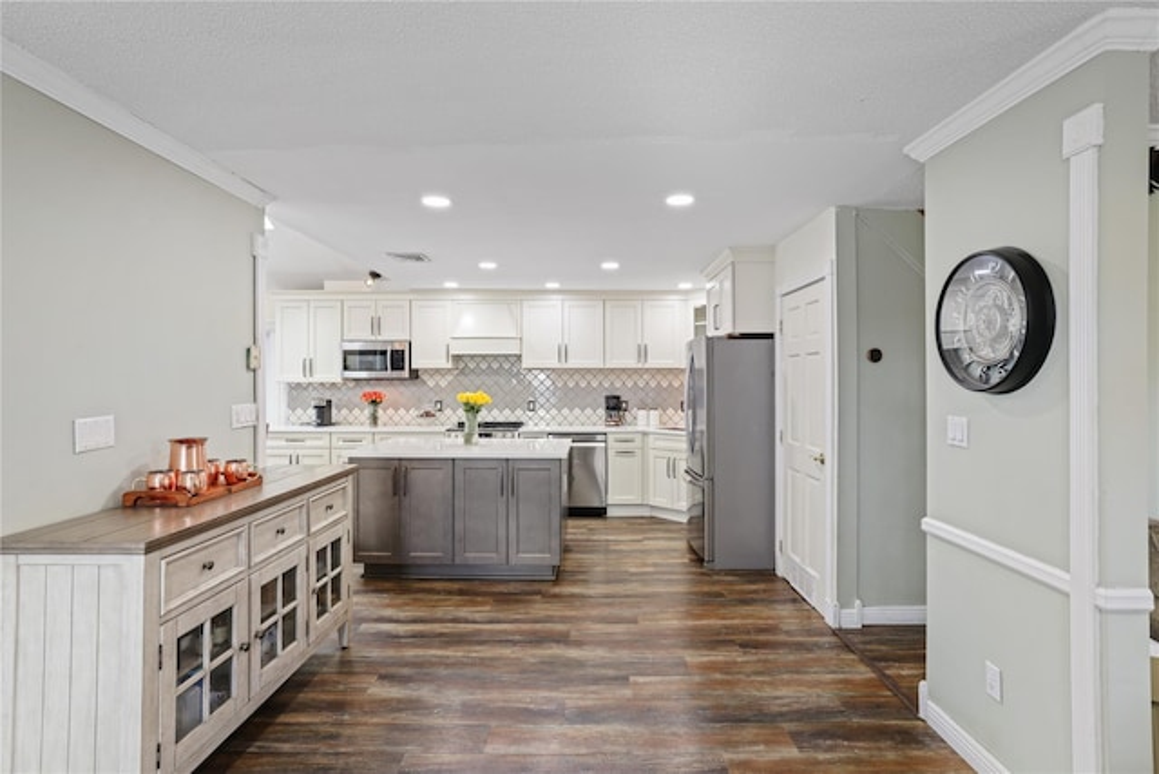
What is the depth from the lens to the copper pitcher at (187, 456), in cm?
246.1
